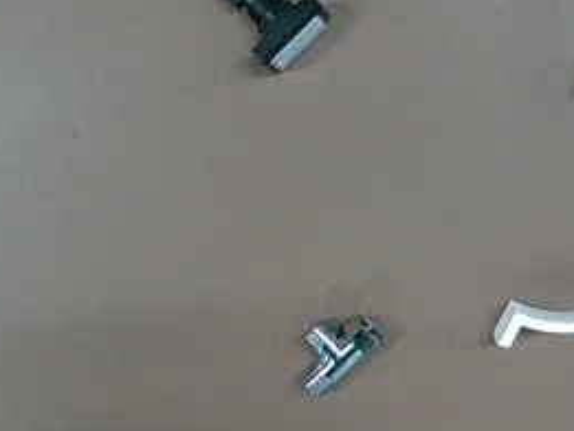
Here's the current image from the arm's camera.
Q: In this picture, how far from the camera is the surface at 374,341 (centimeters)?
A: Around 54.4 cm.
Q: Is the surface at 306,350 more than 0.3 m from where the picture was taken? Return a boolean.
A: True
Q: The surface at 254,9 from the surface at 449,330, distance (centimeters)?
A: Around 23.7 cm.
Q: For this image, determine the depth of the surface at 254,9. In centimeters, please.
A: Around 52.6 cm.
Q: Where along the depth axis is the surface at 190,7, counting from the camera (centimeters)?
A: Around 54.7 cm.
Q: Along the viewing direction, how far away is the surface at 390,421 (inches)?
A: Around 22.0 in.
